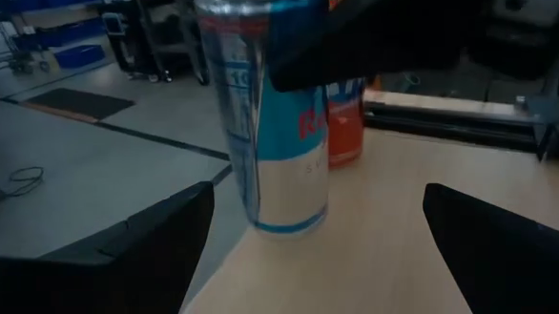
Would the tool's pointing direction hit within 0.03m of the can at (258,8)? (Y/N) N.
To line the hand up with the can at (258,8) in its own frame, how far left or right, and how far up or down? 2.2cm left, 6.3cm up.
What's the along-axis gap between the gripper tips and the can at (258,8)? Around 1.9cm.
